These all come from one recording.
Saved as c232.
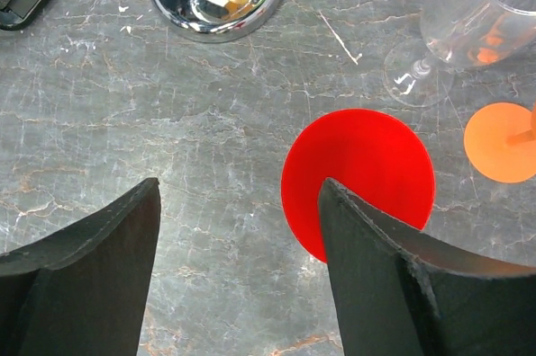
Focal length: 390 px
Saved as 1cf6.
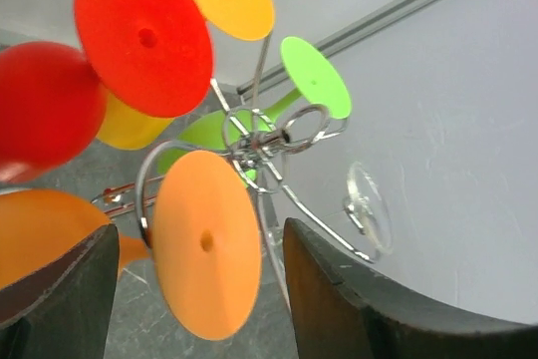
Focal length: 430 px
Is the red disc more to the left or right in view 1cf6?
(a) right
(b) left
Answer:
b
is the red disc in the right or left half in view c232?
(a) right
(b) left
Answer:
a
